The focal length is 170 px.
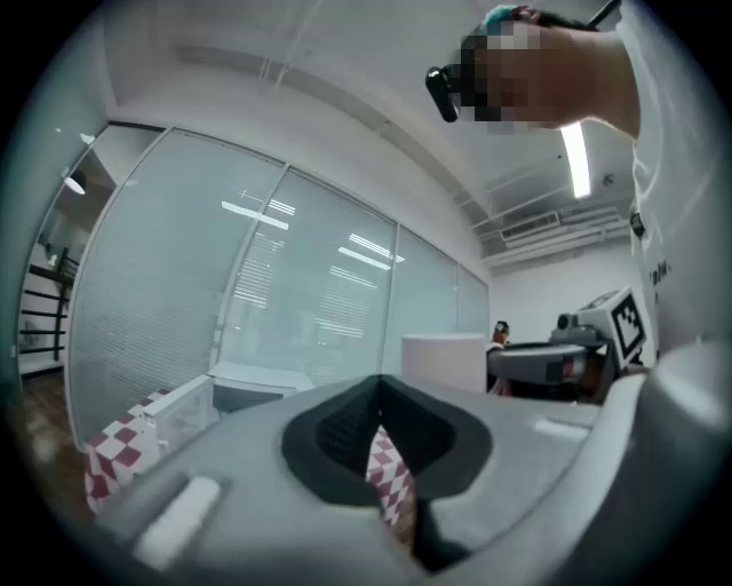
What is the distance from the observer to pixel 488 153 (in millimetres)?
1615

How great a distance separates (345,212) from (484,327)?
266.4 centimetres

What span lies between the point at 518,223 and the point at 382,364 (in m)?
2.99

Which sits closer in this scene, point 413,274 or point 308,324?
point 308,324

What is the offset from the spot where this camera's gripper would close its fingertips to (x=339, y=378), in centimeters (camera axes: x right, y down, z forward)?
(-22.1, 56.0, 102.3)

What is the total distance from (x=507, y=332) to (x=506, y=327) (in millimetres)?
62

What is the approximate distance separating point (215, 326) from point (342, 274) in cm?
89.9

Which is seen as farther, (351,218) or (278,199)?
(351,218)

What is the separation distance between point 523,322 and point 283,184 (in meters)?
3.70

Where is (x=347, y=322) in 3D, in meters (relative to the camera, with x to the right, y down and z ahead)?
(-0.162, 0.225, 1.244)

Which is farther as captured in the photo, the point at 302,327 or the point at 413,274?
the point at 413,274

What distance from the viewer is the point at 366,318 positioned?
133.8cm

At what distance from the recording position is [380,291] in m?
1.45

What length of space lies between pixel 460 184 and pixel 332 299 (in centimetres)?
264.4

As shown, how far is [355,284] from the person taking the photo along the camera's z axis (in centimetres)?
132.9

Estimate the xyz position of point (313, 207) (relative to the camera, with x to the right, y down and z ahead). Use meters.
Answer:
(-0.430, -0.652, 1.231)

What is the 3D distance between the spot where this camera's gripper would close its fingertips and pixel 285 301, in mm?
1068

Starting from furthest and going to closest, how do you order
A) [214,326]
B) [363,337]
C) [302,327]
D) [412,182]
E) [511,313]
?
[511,313] > [412,182] > [363,337] > [302,327] > [214,326]

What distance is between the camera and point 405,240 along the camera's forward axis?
1.71 metres

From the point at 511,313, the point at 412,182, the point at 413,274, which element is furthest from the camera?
the point at 511,313

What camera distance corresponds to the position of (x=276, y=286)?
1.01 metres

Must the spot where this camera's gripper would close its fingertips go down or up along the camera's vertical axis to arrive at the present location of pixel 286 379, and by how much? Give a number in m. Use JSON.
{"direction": "down", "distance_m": 0.396}

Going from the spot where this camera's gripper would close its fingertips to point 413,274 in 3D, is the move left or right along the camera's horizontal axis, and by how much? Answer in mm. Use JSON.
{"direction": "right", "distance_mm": 437}

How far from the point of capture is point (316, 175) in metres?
1.25

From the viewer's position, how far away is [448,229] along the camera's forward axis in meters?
2.25

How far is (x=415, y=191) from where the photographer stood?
196.5 centimetres

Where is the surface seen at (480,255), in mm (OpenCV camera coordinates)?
(2005, -643, 2757)
